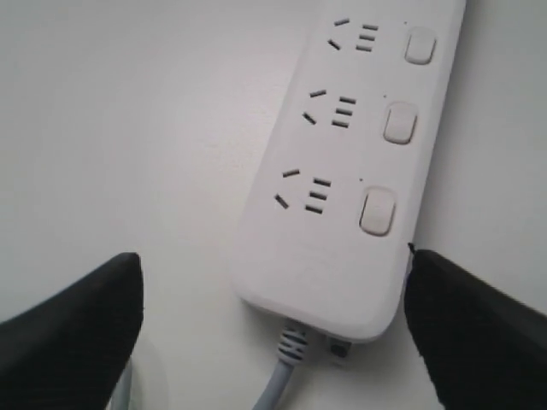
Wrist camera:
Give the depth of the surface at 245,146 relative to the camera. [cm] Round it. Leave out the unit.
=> 23
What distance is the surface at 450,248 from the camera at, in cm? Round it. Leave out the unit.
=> 19
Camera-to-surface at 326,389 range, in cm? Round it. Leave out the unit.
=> 18
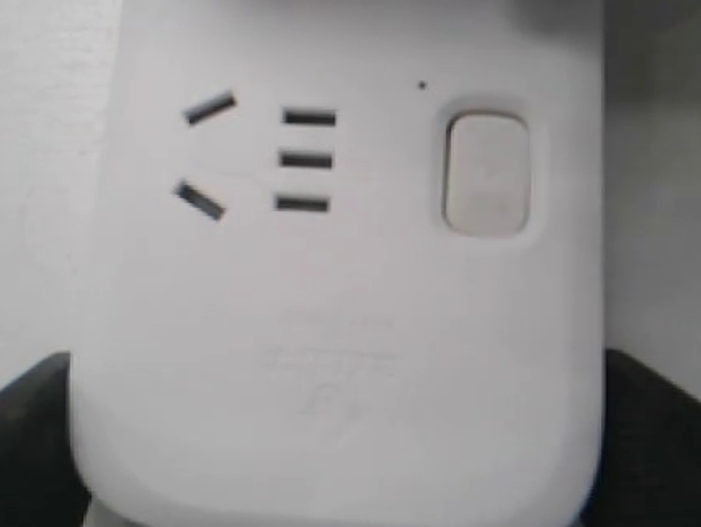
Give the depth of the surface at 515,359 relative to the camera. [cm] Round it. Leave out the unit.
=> 10
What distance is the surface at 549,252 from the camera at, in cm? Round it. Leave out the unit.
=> 11
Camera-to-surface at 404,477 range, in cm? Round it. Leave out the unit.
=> 10
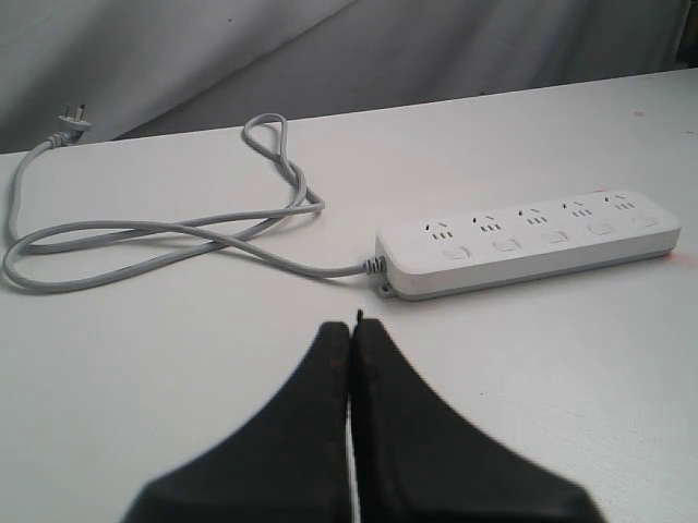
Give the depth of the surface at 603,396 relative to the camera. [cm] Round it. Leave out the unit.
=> 33
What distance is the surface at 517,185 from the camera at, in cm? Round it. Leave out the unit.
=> 54
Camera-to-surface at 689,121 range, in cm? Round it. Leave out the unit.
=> 68
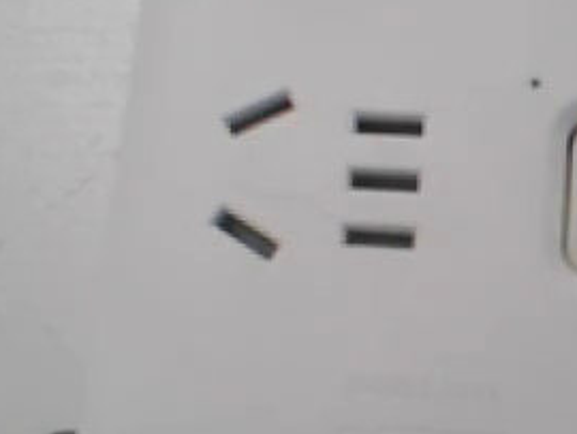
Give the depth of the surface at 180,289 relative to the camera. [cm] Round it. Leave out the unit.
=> 11
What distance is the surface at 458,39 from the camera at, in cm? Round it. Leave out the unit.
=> 11
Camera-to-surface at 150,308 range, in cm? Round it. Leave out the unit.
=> 11
